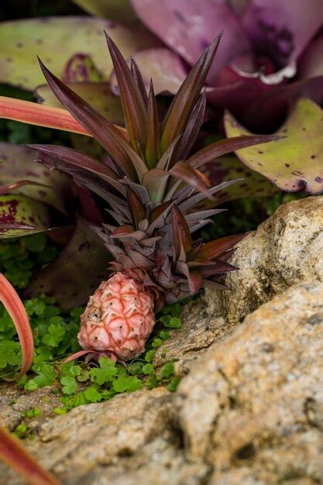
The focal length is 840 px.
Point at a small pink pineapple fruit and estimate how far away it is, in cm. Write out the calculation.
Pixel: (149, 204)
Edges: (137, 67), (137, 355)
Span in the image = 355 - 67 = 288 px
Physical span ~ 18.1 cm
Depth = focal length * physical span / span in the image = 840 * 18.1 / 288 = 52.8 cm
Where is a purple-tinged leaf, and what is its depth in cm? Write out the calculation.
Pixel: (129, 99)
Edges: (104, 32), (143, 152)
Span in the image = sqrt((143 - 104)**2 + (152 - 32)**2) = 126 px
Physical span ~ 7.7 cm
Depth = focal length * physical span / span in the image = 840 * 7.7 / 126 = 51.3 cm
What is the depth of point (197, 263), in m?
0.526
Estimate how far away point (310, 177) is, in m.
0.554
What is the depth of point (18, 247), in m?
0.660
